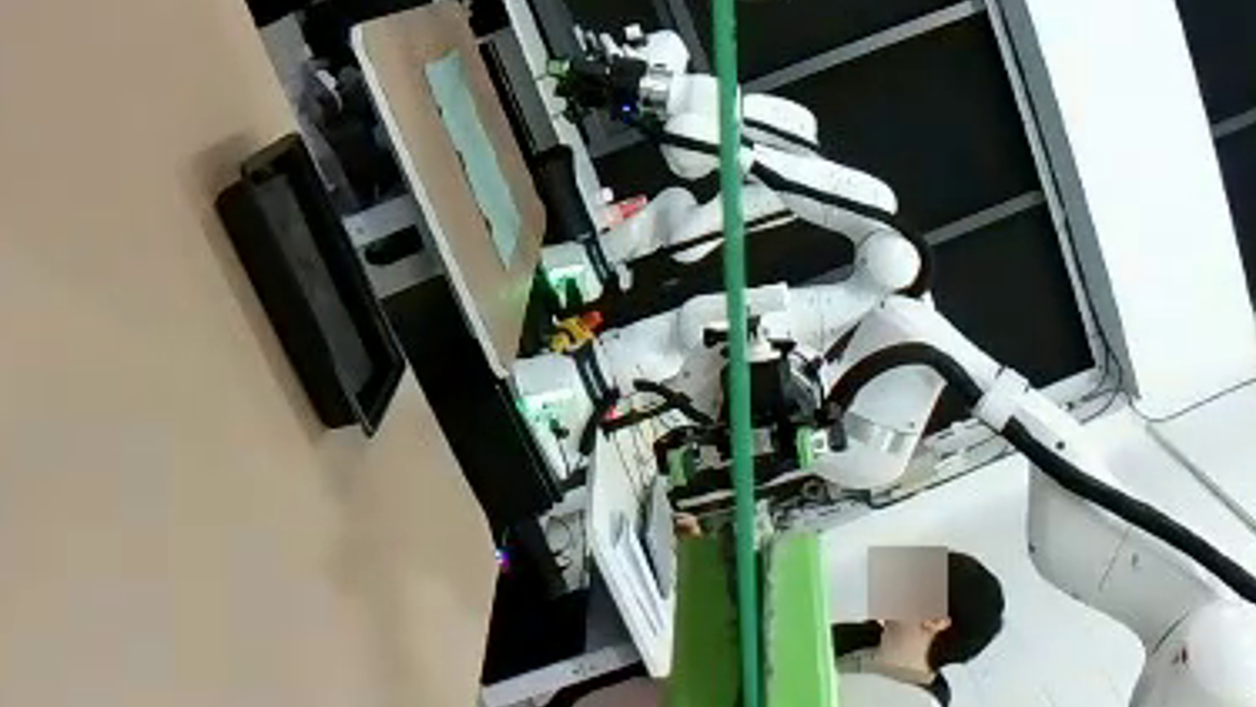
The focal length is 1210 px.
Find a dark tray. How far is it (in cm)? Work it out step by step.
Position in the image: (306, 273)
Edge pixels: (251, 157), (378, 423)
Apparent size = sqrt((378 - 251)**2 + (423 - 157)**2) = 295 px
True size ~ 18.6 cm
Depth = focal length * true size / apparent size = 1210 * 18.6 / 295 = 76.3 cm
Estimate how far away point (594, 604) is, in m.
2.316
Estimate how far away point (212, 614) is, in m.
0.497
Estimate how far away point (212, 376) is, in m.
0.594
